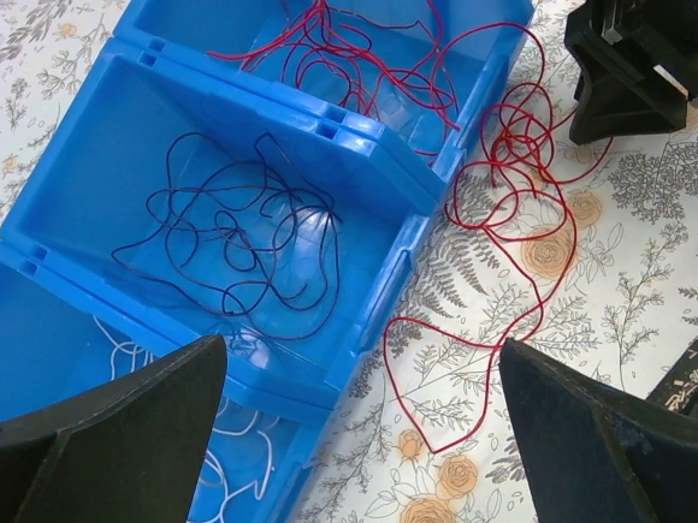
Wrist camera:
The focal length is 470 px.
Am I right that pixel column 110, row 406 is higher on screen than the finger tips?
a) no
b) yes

a

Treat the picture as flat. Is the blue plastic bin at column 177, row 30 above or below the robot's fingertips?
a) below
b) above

b

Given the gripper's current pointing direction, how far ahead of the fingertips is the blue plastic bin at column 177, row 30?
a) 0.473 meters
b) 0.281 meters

b

